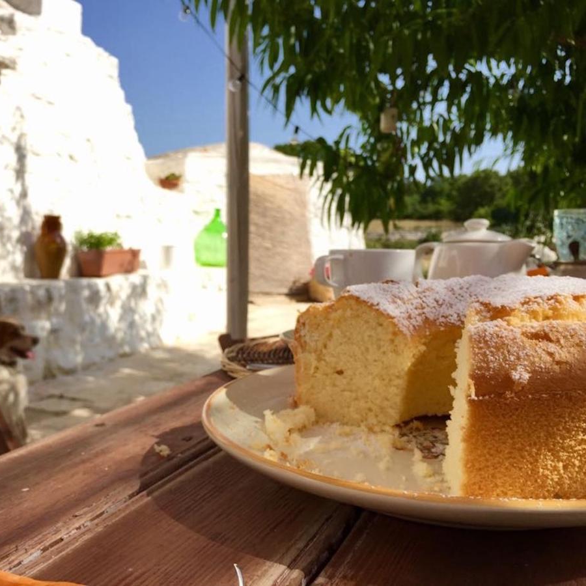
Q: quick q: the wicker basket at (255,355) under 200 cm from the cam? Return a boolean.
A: true
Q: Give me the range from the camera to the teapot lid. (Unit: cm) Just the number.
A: 122.6
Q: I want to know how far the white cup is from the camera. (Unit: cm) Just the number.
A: 117.6
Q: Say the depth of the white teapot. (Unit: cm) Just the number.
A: 114.5
